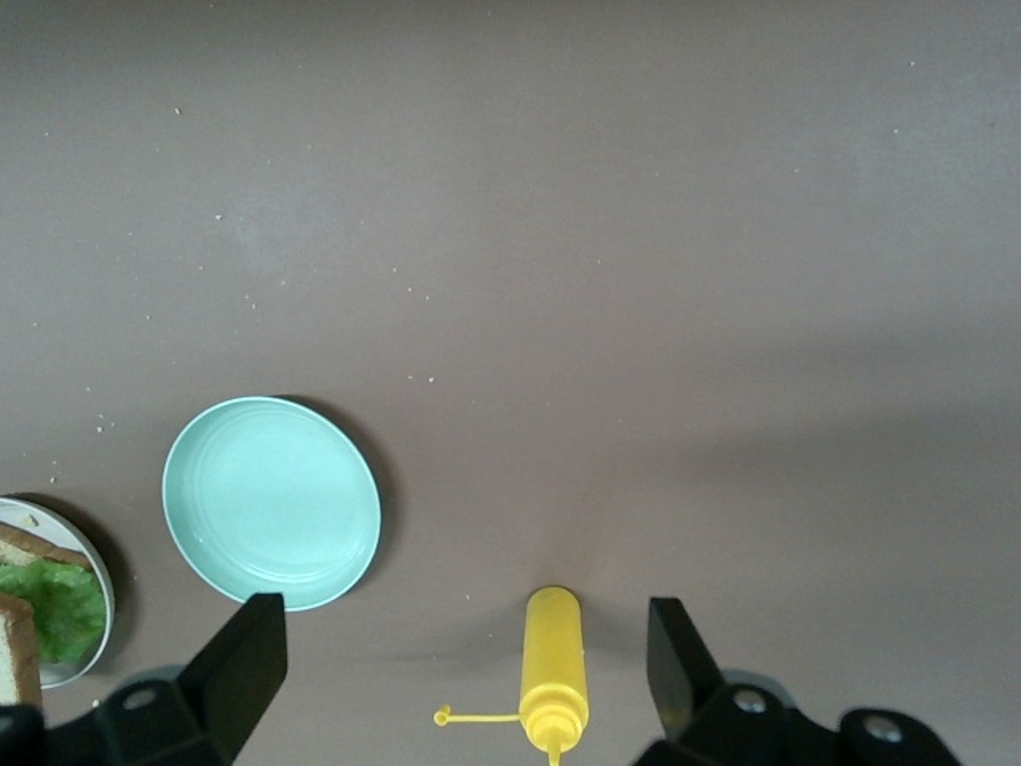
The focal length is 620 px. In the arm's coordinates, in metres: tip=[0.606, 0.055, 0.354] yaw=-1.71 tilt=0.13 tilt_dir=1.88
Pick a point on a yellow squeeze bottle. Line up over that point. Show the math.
Yellow squeeze bottle: pixel (554, 690)
Where the gripper would land: (547, 383)
Gap right in the image ≈ 0.011 m
Gap up in the image ≈ -0.189 m
Image right, in the arm's axes = (cos(yaw), sin(yaw)) = (cos(-1.71), sin(-1.71)) = (-0.139, -0.990)
Image up, in the arm's axes = (-sin(yaw), cos(yaw)) = (0.990, -0.139)
Move = gap right × image right + gap up × image up = 0.011 × (-0.139, -0.990) + (-0.189) × (0.990, -0.139) = (-0.189, 0.015) m
New position = tip + move = (0.606, 0.055) + (-0.189, 0.015) = (0.417, 0.070) m
Length of the move = √((-0.189)² + 0.015²) = 0.190 m
Lined up already (within 0.02 m)? 0.190 ≥ 0.02, so no
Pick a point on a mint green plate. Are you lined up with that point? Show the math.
Mint green plate: pixel (272, 498)
Where the gripper would land: (547, 383)
Gap right in the image ≈ -0.249 m
Gap up in the image ≈ -0.107 m
Image right, in the arm's axes = (cos(yaw), sin(yaw)) = (cos(-1.71), sin(-1.71)) = (-0.139, -0.990)
Image up, in the arm's axes = (-sin(yaw), cos(yaw)) = (0.990, -0.139)
Move = gap right × image right + gap up × image up = -0.249 × (-0.139, -0.990) + (-0.107) × (0.990, -0.139) = (-0.071, 0.261) m
New position = tip + move = (0.606, 0.055) + (-0.071, 0.261) = (0.535, 0.316) m
Length of the move = √((-0.071)² + 0.261²) = 0.270 m
Lined up (within 0.02 m)? 0.270 ≥ 0.02, so no
